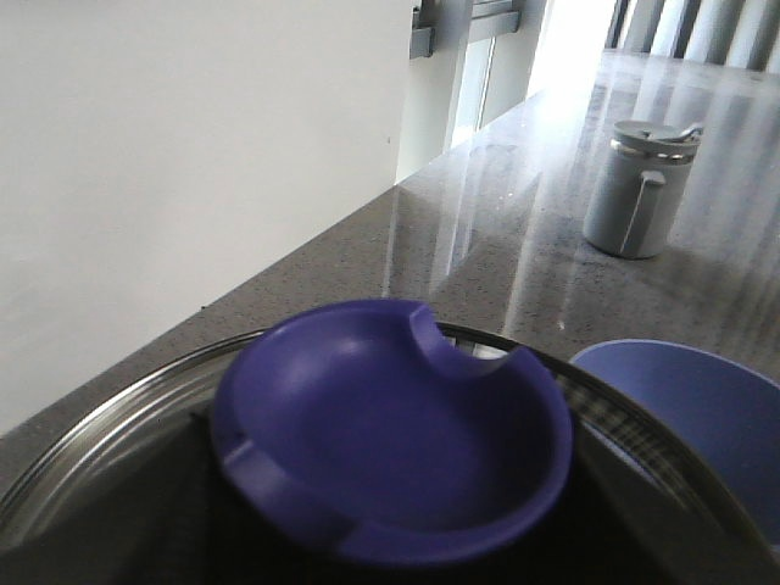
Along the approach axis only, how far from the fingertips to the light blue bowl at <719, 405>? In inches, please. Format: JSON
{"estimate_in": 9}
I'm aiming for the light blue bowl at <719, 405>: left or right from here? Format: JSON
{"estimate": "right"}
